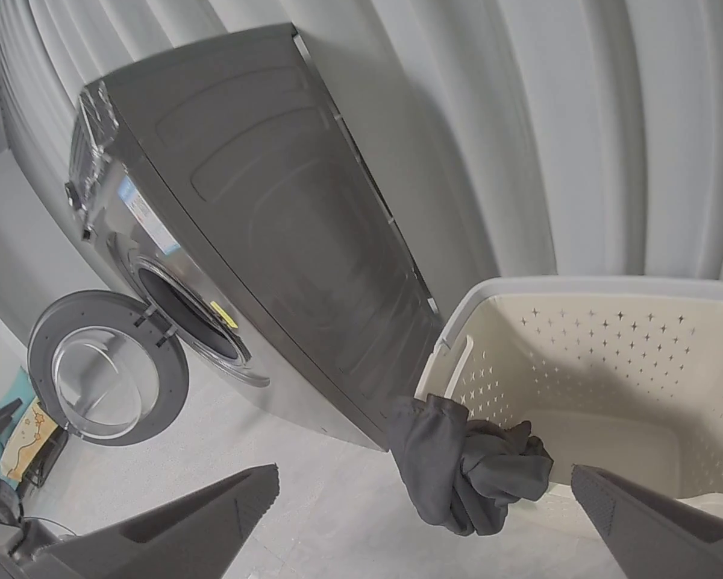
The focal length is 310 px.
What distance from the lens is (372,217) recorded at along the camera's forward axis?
65.8 centimetres

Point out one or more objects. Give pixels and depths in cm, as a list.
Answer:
- garment (463, 467): 24.1 cm

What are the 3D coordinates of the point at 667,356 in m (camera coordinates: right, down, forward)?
(0.416, 0.087, 0.298)

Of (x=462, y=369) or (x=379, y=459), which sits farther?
(x=379, y=459)

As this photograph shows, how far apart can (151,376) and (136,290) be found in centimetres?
22.7

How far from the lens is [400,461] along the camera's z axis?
0.922ft

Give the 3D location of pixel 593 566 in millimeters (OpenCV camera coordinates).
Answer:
(346, 438, 292)

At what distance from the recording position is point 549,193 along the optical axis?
551mm

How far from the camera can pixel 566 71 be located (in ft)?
1.174

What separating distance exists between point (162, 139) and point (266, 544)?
0.857m

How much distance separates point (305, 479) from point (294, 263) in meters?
0.576

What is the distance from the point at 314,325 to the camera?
52.5cm

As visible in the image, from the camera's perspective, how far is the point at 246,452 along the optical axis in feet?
3.012

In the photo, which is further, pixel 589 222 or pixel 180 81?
pixel 589 222

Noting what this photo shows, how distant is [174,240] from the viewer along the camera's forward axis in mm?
376

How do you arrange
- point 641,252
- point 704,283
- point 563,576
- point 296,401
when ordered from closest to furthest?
1. point 704,283
2. point 563,576
3. point 641,252
4. point 296,401

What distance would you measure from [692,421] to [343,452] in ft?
2.453

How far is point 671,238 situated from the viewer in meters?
0.401
